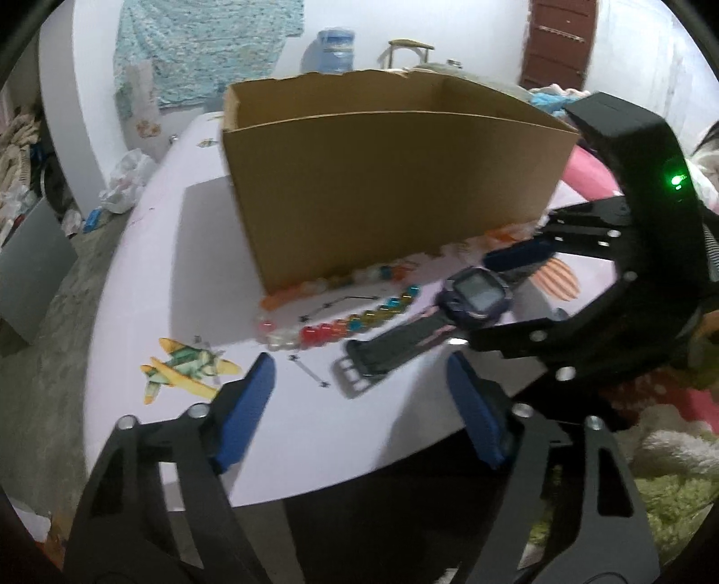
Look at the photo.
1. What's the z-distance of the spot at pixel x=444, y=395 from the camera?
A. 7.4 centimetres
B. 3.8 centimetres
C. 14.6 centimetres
C. 14.6 centimetres
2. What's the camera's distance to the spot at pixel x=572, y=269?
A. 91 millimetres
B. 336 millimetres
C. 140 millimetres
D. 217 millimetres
D. 217 millimetres
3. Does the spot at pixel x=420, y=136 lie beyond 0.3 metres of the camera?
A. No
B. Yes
A. No
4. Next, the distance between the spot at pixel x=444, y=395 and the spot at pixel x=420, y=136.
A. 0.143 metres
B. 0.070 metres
A. 0.143 metres
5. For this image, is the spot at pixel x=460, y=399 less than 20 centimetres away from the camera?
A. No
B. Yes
B. Yes
